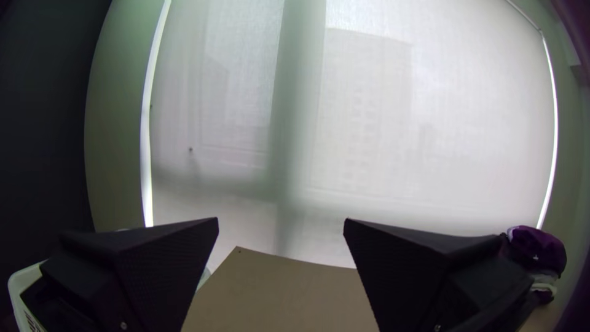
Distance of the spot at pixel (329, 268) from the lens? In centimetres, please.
54.1
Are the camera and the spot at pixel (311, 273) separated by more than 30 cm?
yes
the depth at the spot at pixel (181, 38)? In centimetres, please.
58.0
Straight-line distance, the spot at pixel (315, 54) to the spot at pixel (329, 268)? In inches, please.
23.8
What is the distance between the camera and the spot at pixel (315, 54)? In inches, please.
20.8
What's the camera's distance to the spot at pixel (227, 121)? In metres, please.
0.604
